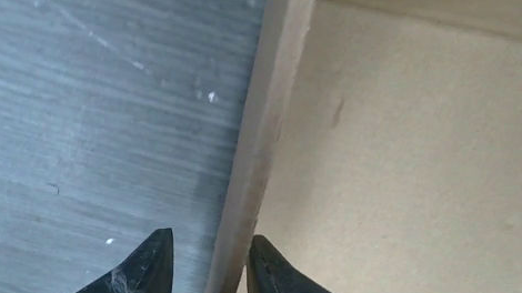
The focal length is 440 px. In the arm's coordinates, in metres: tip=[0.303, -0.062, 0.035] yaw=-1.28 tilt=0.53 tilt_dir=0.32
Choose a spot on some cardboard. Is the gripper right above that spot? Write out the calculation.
Cardboard: pixel (409, 141)
Spot straight below the gripper: (207, 208)
Gap right in the picture: about 0.075 m
Gap up in the picture: about 0.029 m
Picture right, in the arm's axes = (cos(yaw), sin(yaw)) = (cos(-1.28), sin(-1.28)) = (0.287, -0.958)
Picture up, in the arm's axes = (-sin(yaw), cos(yaw)) = (0.958, 0.287)
Move = gap right * picture right + gap up * picture up = 0.075 * (0.287, -0.958) + 0.029 * (0.958, 0.287) = (0.049, -0.064) m
New position = tip + move = (0.303, -0.062) + (0.049, -0.064) = (0.352, -0.126) m
Length of the move = sqrt(0.049^2 + (-0.064)^2) = 0.081 m
Lined up (within 0.02 m)? 0.081 >= 0.02, so no
